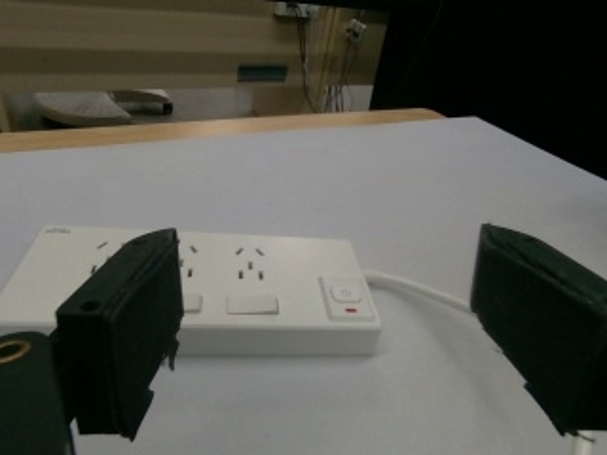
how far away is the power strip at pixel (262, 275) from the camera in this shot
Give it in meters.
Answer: Approximately 0.263 meters
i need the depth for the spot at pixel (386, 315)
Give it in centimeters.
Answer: Approximately 28.8 centimeters
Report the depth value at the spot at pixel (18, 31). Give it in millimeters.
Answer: Approximately 1138 millimeters
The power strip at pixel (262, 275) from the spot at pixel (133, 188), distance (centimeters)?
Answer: Approximately 17.5 centimeters
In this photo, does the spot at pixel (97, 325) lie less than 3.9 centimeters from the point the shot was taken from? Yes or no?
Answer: No
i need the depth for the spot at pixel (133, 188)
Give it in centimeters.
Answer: Approximately 36.4 centimeters
